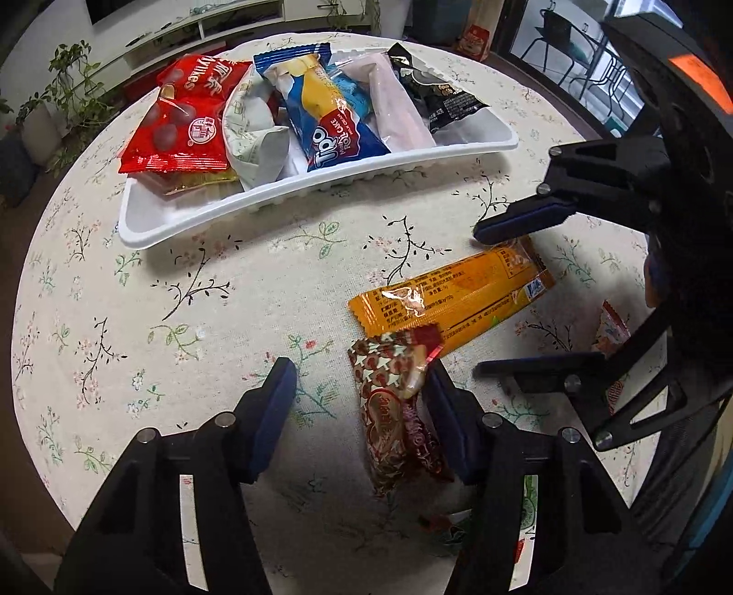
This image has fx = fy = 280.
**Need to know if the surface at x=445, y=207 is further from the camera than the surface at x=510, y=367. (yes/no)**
yes

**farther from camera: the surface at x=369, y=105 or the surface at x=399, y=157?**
the surface at x=369, y=105

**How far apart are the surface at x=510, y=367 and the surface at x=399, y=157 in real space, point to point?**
0.118 meters

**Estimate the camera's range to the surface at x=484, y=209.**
0.170 meters

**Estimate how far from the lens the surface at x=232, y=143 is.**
0.129 meters

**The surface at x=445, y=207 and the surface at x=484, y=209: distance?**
0.028 meters

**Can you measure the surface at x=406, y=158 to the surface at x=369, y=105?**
0.080 meters

